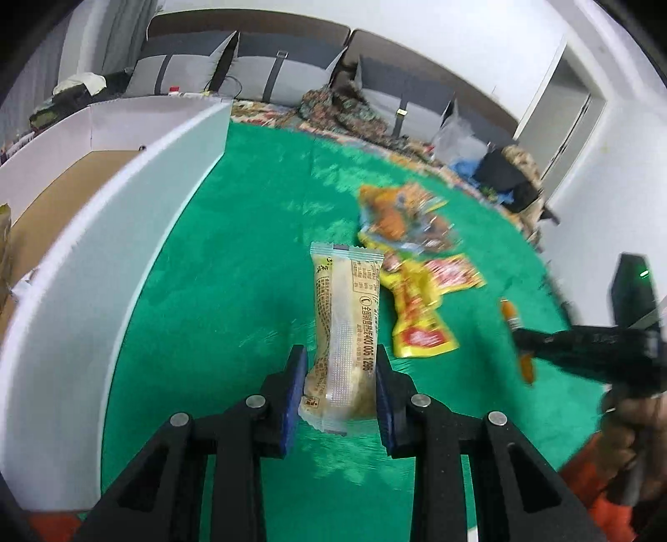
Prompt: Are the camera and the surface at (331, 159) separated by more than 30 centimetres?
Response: yes

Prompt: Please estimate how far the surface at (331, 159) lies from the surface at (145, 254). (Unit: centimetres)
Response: approximately 41.5 centimetres

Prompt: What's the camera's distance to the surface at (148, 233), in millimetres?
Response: approximately 174 millimetres

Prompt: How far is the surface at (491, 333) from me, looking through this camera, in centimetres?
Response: approximately 29.3 centimetres

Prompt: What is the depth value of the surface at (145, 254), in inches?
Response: approximately 6.9 inches

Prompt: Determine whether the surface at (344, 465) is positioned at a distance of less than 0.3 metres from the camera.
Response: yes

